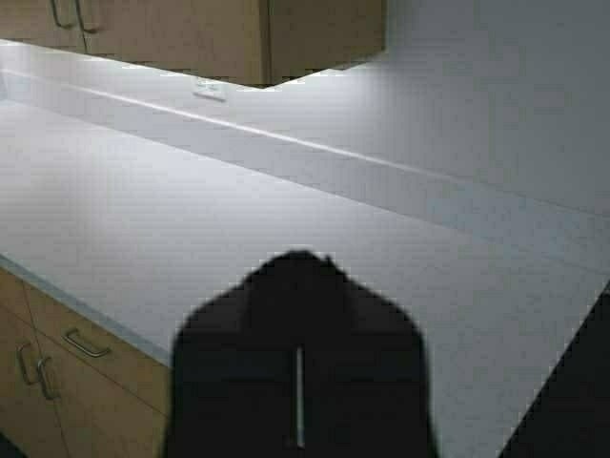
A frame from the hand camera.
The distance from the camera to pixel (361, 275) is 106 centimeters.
